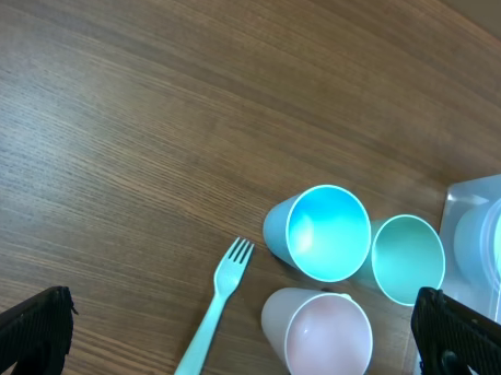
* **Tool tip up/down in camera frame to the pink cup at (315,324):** down
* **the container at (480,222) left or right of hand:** right
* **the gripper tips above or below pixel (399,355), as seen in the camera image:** above
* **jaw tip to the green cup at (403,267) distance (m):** 0.29
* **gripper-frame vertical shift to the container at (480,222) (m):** 0.12 down
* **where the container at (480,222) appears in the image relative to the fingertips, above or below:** above
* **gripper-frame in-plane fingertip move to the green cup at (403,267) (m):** 0.15 right, then 0.15 down
